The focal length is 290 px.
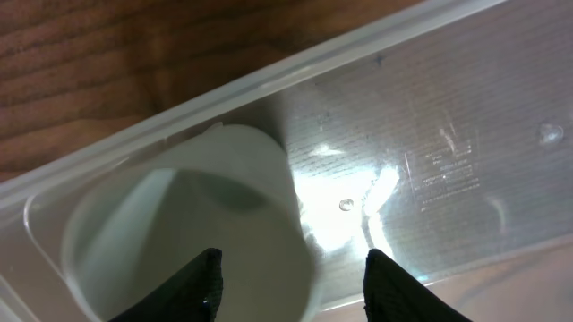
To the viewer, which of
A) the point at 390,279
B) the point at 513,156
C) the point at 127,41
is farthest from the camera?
the point at 513,156

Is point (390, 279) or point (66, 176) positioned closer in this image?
point (390, 279)

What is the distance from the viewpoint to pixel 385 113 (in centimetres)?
15.6

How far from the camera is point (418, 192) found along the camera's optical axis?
175 mm

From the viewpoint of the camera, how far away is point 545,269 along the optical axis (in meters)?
0.199

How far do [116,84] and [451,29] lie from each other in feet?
0.555

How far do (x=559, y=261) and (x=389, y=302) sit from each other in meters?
0.203

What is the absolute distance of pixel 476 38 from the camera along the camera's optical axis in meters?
0.143

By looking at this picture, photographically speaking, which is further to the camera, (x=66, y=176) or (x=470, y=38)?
(x=66, y=176)

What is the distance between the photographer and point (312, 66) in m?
0.146

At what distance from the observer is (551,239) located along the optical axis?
0.190 meters

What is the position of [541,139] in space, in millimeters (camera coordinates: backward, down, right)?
(-163, -14, 141)

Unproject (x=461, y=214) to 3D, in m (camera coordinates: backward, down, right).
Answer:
(-0.181, 0.032, 0.106)

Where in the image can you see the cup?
(179,233)

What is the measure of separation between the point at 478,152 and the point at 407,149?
41 mm

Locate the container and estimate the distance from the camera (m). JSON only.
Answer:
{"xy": [448, 134], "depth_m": 0.161}

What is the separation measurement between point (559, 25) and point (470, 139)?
0.066 meters

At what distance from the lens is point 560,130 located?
6.34 inches

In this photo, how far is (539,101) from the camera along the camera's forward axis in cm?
15.5
